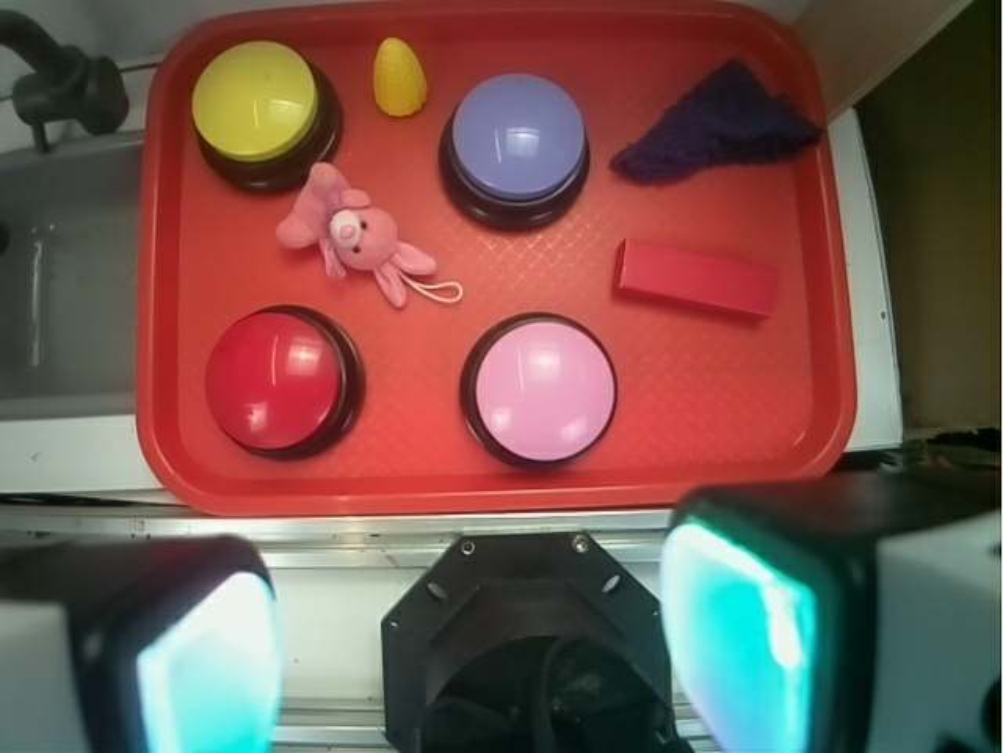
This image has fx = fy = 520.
If someone pokes the left side of the red block located at [696, 278] from the camera's perspective, does it slide closer or farther with respect to the pink button located at [538, 389]? Farther.
If the photo were rotated 180 degrees, would the pink button located at [538, 389] be to the right or left of the red block located at [696, 278]? Right.
For the quickest grab of the purple cloth located at [718, 123], should the gripper parked at the left or right edge of the picture be used? Right.
